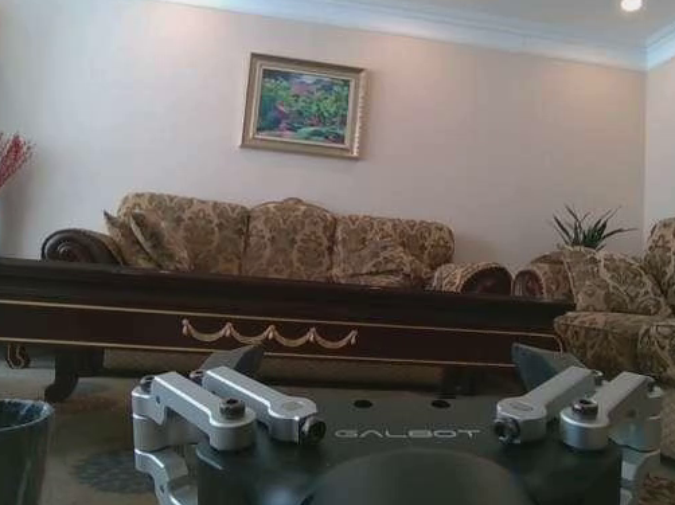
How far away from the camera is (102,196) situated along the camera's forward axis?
11.031 ft

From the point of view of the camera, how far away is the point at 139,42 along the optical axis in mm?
3438

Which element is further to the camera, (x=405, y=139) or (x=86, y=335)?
(x=405, y=139)

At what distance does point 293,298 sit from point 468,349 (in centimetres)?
50.4

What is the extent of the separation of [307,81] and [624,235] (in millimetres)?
2545

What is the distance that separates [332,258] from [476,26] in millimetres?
2033

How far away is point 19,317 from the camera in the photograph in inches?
52.19

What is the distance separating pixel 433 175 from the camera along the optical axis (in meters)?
3.609

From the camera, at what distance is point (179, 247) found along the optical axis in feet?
9.063

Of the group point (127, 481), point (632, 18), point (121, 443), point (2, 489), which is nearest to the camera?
point (2, 489)

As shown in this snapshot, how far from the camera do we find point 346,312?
1415mm

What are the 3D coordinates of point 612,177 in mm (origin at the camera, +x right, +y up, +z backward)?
(2033, 552, -3763)

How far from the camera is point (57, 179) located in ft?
10.941

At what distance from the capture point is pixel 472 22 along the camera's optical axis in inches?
145.41

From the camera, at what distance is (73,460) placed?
1415 millimetres

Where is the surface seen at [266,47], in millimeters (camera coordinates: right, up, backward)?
(-477, 1391, -3535)

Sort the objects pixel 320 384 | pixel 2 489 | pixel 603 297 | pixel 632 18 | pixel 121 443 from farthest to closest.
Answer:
pixel 632 18 > pixel 320 384 > pixel 603 297 > pixel 121 443 > pixel 2 489

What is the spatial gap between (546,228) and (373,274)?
1.509 metres

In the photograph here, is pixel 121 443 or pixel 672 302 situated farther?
pixel 672 302

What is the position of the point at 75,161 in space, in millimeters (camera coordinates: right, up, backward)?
(-1640, 573, -3354)

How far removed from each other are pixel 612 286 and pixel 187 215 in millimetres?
2278

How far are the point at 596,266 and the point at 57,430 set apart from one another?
2146 millimetres

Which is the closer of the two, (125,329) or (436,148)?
(125,329)
